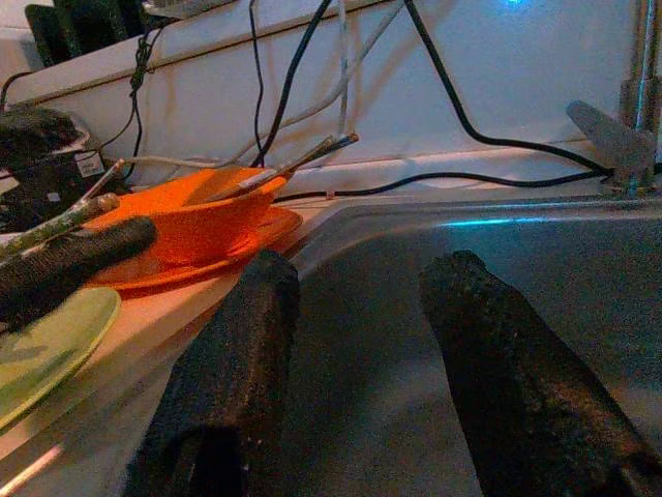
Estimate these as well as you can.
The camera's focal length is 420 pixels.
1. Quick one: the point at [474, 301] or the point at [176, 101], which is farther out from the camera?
The point at [176, 101].
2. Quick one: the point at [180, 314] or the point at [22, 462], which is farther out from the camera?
The point at [180, 314].
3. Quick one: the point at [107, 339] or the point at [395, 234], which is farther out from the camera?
The point at [395, 234].
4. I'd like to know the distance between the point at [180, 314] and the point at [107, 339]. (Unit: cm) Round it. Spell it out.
Five centimetres.
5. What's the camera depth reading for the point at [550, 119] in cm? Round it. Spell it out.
Thirty-eight centimetres.
